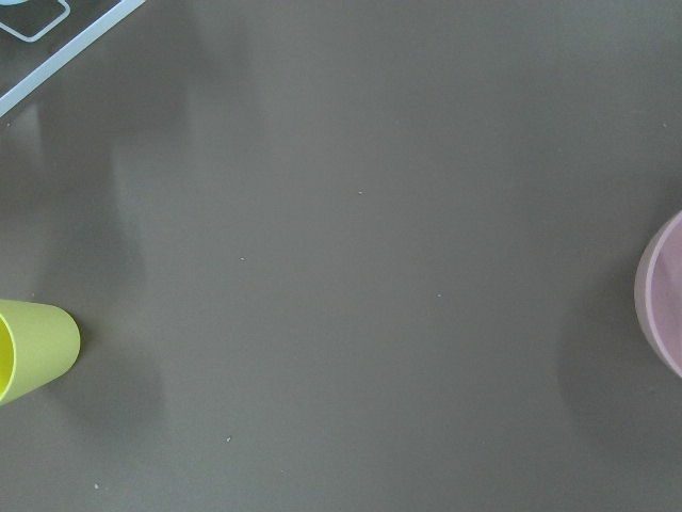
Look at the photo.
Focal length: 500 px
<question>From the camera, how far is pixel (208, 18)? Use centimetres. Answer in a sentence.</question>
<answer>Pixel (208, 18) is at a depth of 38.6 cm.</answer>
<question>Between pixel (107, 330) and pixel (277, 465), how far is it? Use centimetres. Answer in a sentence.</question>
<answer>As the crow flies, pixel (277, 465) to pixel (107, 330) is 16.7 cm.</answer>
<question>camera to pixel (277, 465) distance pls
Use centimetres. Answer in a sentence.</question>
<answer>In this image, the depth of pixel (277, 465) is roughly 36.8 cm.</answer>
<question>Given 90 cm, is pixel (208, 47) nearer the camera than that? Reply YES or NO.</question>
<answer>YES.</answer>
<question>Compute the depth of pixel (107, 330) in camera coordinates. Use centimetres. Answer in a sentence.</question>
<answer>The distance between the lens and pixel (107, 330) is 38.3 cm.</answer>
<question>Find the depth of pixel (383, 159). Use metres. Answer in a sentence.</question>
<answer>The distance from the camera to pixel (383, 159) is 0.370 m.</answer>
